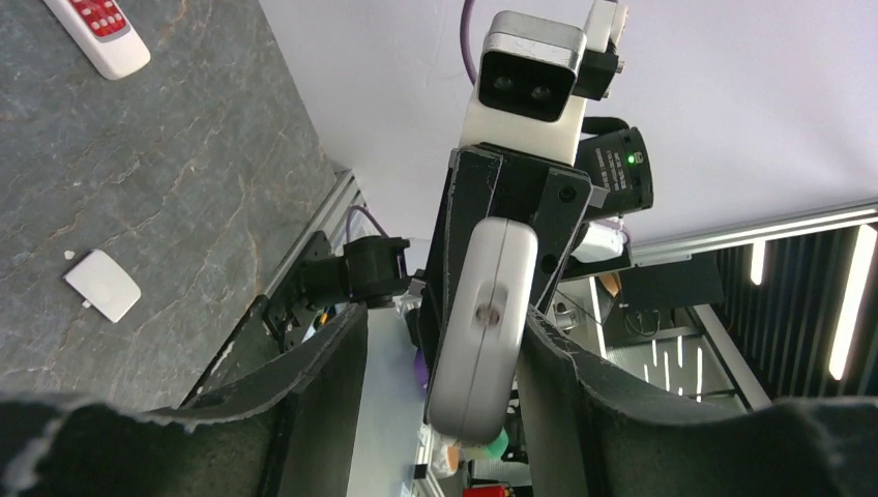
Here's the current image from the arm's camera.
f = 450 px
(1) How far am I from the white remote at pixel x=95, y=23, measured at the fingertips in centimetres?
Solution: 39.6
